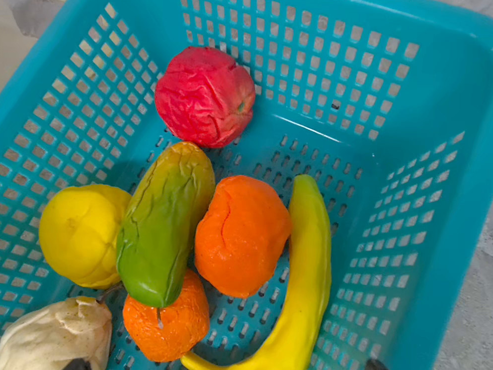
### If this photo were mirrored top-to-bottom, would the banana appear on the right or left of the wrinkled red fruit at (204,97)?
Right

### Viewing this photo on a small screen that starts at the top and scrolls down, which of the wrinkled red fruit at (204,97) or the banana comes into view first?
The wrinkled red fruit

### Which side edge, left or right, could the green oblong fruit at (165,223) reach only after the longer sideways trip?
Right

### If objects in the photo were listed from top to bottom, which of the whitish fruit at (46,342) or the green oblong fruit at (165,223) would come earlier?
The green oblong fruit

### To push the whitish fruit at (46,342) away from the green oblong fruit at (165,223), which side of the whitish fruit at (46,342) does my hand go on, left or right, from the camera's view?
Right

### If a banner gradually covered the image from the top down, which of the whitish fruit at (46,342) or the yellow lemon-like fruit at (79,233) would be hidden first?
The yellow lemon-like fruit

